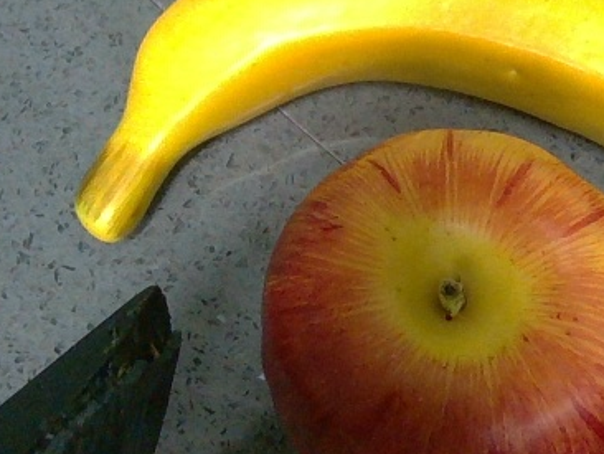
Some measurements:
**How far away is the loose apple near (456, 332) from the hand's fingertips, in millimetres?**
7 millimetres.

